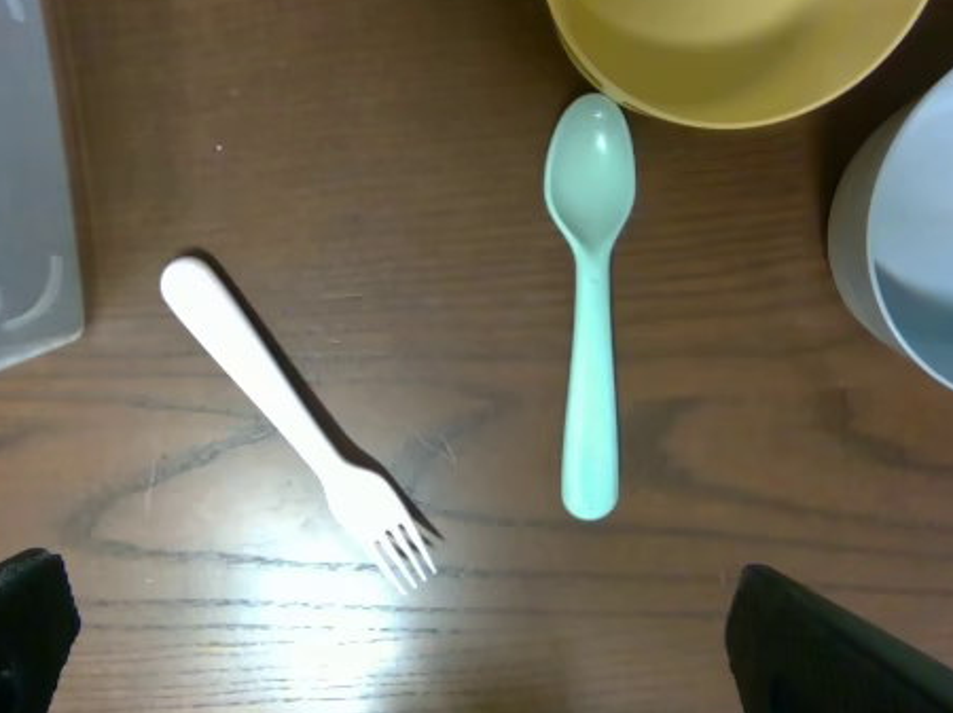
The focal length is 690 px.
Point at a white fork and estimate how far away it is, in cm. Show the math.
Pixel: (369, 513)
Opposite edges: (167, 265), (426, 578)
Span in pixels = √((426 - 167)² + (578 - 265)²) = 406 px
Real span ≈ 16.5 cm
Depth = focal length · real span / span in pixels = 690 · 16.5 / 406 = 28.0 cm
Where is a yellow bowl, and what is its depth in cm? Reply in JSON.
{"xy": [714, 56], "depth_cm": 24.7}
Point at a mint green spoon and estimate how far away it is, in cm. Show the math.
Pixel: (591, 161)
Opposite edges: (589, 94), (589, 519)
Span in pixels = 519 - 94 = 425 px
Real span ≈ 16.1 cm
Depth = focal length · real span / span in pixels = 690 · 16.1 / 425 = 26.1 cm
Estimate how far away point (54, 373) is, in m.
0.28
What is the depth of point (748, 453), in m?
0.27
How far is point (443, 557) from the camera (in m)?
0.28
